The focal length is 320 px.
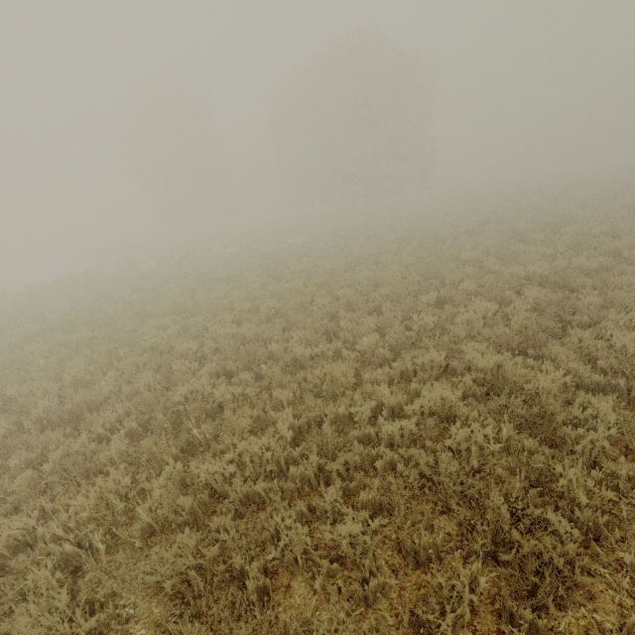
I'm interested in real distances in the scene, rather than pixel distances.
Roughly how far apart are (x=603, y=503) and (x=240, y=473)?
409cm

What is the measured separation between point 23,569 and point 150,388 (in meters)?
3.44

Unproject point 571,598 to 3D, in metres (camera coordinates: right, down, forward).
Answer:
(2.06, 2.27, 2.57)

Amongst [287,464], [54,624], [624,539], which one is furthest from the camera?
[287,464]

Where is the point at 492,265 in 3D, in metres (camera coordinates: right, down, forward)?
(5.86, -1.74, 10.63)

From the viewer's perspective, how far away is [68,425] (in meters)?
5.92

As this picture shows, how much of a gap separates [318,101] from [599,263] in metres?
34.2

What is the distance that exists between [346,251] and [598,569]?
1448 cm

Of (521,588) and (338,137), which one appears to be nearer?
(521,588)

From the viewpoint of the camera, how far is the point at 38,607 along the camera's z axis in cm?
284

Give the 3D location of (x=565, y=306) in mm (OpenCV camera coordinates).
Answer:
(5400, -249, 6926)

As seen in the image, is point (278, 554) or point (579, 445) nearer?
point (278, 554)

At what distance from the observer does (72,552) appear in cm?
356

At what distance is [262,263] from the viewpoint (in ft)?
51.0

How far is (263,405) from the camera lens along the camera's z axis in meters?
6.01

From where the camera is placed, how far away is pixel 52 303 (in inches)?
609

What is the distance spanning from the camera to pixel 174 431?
5.70 m

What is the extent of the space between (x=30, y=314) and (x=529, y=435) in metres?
17.7

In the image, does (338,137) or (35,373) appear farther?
(338,137)

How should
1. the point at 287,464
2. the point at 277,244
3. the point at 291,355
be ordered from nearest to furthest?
the point at 287,464 → the point at 291,355 → the point at 277,244
